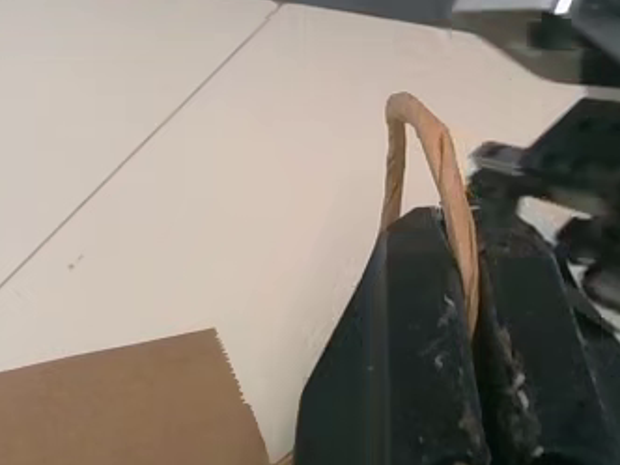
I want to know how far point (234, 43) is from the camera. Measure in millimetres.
632 mm

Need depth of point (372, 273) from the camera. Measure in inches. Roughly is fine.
3 in

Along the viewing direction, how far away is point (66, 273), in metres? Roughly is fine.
0.39 m

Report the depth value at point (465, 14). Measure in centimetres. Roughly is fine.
15 cm

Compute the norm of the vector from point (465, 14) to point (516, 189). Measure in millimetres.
56 mm

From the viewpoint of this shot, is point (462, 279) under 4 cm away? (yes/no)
No

